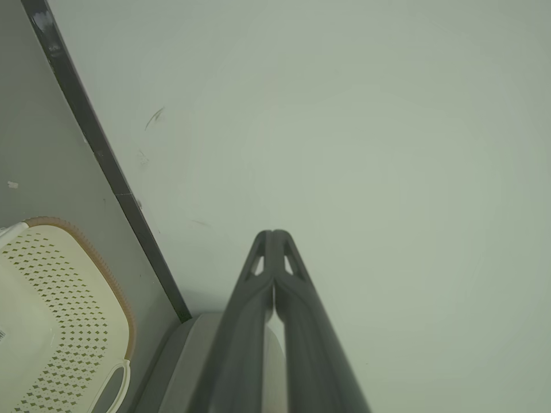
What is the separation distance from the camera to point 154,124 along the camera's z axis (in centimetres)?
54.2

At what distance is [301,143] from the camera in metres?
0.52

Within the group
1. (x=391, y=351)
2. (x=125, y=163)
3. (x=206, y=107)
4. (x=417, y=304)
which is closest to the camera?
(x=206, y=107)

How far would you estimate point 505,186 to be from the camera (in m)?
0.51

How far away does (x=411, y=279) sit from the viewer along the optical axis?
2.193 feet

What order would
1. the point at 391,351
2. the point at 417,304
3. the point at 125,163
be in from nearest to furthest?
the point at 125,163 < the point at 417,304 < the point at 391,351

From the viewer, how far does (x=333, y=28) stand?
41.6 cm

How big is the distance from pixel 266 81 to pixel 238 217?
0.983 ft

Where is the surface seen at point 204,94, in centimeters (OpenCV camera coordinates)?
(-12.7, -20.2, 49.8)

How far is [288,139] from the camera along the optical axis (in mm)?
524

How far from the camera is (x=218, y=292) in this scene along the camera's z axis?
0.80m

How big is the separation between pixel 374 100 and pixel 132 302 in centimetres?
68.6

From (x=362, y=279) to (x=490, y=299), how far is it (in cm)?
31.8

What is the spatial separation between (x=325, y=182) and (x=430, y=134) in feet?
0.67

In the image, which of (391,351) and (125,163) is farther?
(391,351)

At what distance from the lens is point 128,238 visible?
670mm

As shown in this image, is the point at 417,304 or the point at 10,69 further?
the point at 417,304

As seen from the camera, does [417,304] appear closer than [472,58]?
No

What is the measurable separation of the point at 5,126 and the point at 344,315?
834mm

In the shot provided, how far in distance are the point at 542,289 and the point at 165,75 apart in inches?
37.14

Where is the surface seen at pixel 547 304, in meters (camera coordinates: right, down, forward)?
(0.668, 0.242, 0.644)

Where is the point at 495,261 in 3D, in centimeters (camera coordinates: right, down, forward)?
(49.0, 12.3, 60.2)

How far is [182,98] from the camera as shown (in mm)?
507
